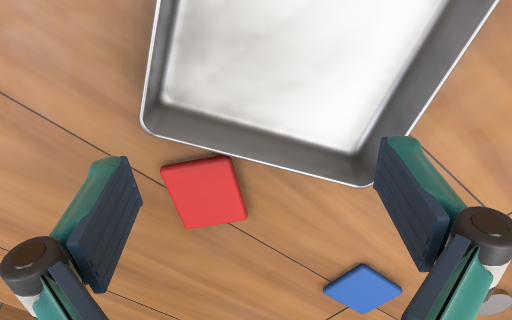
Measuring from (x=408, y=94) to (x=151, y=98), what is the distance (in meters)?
0.141

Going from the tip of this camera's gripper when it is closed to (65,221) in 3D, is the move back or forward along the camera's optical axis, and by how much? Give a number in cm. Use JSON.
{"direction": "back", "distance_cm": 3.5}

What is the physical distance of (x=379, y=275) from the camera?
11.84 inches

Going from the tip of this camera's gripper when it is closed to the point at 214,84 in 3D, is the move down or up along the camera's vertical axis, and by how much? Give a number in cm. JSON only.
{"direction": "up", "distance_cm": 4.8}

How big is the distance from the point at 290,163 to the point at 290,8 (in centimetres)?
8.3

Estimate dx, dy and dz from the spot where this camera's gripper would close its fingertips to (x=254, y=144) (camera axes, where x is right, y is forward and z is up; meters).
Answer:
(-0.001, 0.065, 0.013)

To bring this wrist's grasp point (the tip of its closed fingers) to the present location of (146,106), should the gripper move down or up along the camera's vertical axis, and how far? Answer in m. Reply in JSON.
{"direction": "up", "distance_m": 0.031}

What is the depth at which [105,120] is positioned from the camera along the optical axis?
0.212m

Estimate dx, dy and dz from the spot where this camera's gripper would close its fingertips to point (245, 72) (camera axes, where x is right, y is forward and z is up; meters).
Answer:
(-0.006, 0.057, 0.054)

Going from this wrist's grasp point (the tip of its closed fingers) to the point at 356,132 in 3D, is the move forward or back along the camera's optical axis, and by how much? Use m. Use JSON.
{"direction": "forward", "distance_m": 0.081}

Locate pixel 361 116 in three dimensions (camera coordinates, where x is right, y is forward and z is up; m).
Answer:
(0.066, 0.211, 0.027)

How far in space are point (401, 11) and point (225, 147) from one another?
11.7 cm

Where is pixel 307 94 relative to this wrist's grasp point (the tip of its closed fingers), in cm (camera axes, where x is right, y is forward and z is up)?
(3.1, 6.5, 4.3)

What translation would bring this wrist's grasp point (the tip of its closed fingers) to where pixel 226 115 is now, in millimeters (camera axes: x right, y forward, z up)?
(-18, 72, 31)

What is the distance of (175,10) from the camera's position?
0.564ft

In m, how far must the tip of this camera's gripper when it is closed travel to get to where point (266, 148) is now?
0.067

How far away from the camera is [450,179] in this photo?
246mm

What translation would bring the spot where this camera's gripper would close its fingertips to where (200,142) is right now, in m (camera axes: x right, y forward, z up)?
(-0.030, 0.048, 0.014)

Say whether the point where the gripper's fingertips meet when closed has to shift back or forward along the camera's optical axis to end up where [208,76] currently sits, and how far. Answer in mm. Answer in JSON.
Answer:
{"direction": "forward", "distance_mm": 57}

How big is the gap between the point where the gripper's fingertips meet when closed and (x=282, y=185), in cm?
11.2
